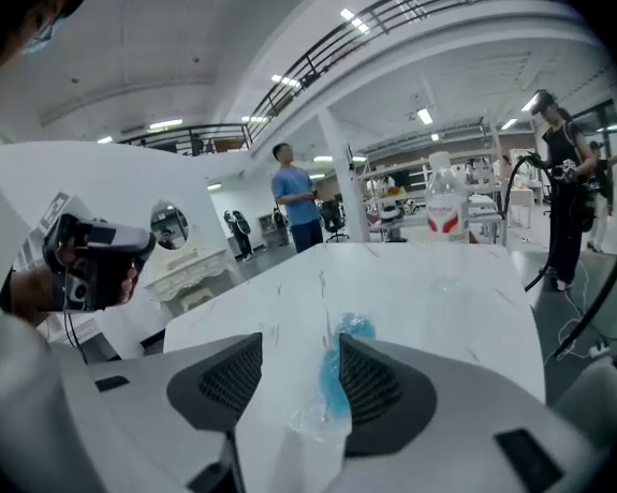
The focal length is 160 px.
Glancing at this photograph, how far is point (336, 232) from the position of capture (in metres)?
4.382

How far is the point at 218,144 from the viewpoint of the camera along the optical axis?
11.478ft

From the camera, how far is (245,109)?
5082 millimetres

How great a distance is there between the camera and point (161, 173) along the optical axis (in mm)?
1497

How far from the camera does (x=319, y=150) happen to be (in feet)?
15.420

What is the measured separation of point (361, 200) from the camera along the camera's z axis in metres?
2.487

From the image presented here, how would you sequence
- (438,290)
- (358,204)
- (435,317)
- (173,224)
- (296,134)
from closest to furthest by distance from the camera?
(435,317), (438,290), (173,224), (358,204), (296,134)

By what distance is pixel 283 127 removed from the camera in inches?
110.62

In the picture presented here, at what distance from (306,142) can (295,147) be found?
611 mm

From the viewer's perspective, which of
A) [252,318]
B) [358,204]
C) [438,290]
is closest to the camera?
[438,290]

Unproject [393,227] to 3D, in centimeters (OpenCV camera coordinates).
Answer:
(123.0, -28.1, 222.9)

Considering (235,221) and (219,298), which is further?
(235,221)

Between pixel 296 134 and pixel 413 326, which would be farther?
pixel 296 134

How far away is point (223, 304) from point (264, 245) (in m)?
5.191

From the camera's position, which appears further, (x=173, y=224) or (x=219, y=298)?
(x=173, y=224)

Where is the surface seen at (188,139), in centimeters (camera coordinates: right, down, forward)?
(-294.3, -273.7, 308.4)

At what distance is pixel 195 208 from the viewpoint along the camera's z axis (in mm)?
1814

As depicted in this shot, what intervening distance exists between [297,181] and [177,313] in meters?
2.203

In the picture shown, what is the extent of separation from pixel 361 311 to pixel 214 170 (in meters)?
4.333

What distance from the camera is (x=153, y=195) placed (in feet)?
4.737

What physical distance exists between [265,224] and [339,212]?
2.547 meters

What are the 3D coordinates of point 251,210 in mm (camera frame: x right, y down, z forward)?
(-1879, -1213, 5169)

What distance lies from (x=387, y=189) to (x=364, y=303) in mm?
2635
